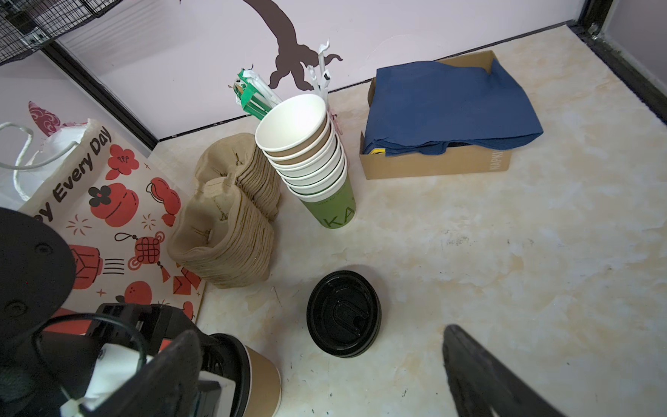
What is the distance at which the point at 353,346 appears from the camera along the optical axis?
0.28 meters

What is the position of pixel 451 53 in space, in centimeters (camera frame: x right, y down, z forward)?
(27.8, -34.5, 60.4)

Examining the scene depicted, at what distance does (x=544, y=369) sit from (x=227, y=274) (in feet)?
1.16

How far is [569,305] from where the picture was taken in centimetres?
27.6

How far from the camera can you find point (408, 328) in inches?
12.19

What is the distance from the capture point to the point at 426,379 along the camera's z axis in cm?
27.9

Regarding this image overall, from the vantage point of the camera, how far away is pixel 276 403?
0.979 feet

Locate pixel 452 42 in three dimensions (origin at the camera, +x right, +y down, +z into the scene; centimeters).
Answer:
(27.3, -35.8, 58.7)

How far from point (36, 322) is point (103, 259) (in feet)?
0.79

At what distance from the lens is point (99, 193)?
1.010 ft

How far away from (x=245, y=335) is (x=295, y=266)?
0.12 m

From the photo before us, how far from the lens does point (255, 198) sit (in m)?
0.40

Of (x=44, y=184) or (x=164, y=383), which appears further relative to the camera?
(x=44, y=184)

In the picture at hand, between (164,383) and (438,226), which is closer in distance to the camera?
(164,383)

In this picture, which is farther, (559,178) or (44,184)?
(559,178)

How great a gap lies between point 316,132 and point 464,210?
23.7 centimetres

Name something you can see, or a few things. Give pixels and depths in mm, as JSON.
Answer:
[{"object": "tan paper cup", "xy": [260, 381], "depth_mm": 263}, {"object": "open cardboard box", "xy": [434, 169], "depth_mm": 395}]

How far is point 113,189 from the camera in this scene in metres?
0.32
